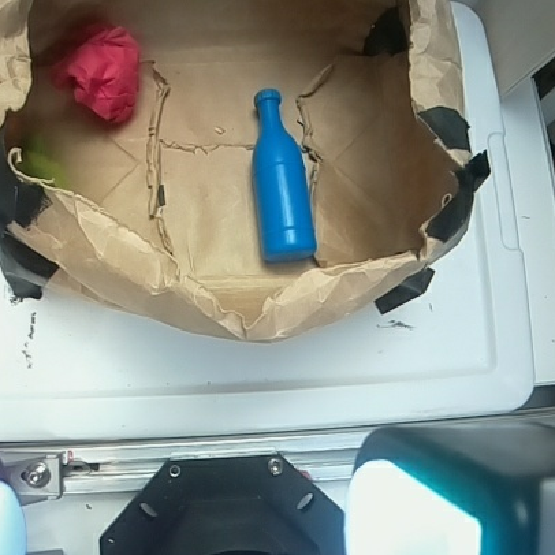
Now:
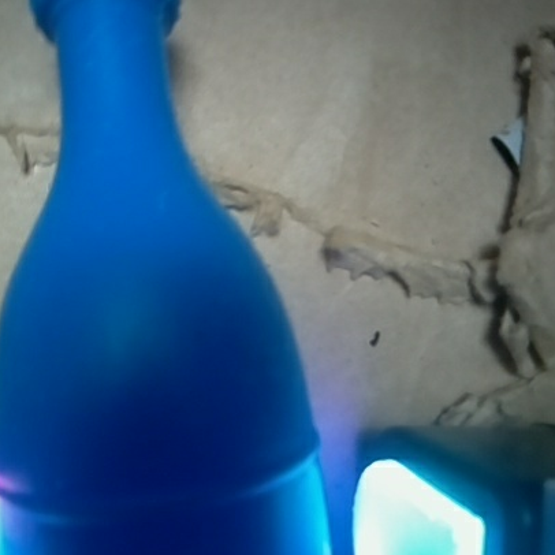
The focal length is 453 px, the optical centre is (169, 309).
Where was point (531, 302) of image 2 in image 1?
[314, 148]
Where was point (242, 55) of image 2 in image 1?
[242, 120]
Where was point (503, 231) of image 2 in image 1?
[304, 137]
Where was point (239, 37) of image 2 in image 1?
[240, 116]
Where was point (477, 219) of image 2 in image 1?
[298, 136]
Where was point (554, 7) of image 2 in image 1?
[303, 88]
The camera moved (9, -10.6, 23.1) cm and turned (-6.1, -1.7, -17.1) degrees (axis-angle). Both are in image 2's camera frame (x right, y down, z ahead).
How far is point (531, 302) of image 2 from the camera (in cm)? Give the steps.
Match in image 1: (314, 148)
Lens distortion: too large to triangulate
Depth ≈ 6.0 cm
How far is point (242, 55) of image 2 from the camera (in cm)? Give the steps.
Match in image 1: (242, 120)
Lens distortion: too large to triangulate
Depth ≈ 6.2 cm
